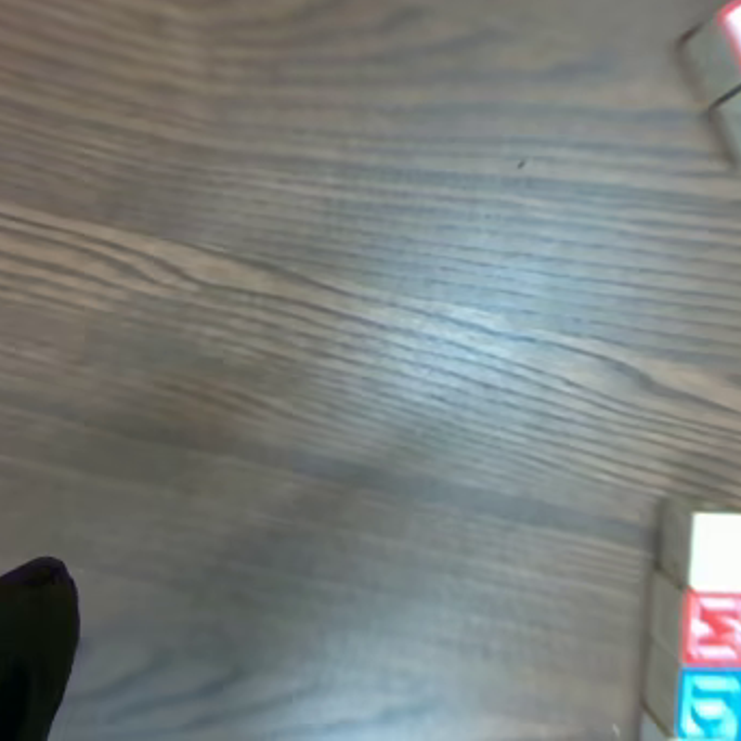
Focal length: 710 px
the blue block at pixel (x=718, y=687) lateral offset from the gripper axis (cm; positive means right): +11.3
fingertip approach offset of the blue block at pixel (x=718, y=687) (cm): 12.0
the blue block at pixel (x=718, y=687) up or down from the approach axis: down
